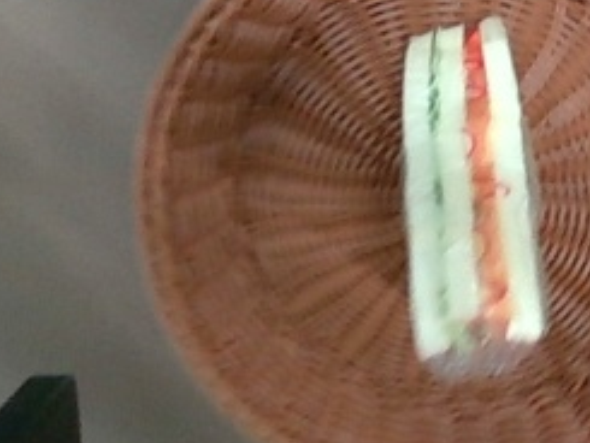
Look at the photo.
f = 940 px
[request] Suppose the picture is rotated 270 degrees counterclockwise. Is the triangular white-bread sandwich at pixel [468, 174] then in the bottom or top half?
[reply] bottom
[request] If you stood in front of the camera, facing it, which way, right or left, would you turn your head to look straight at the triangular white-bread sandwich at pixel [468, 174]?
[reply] left
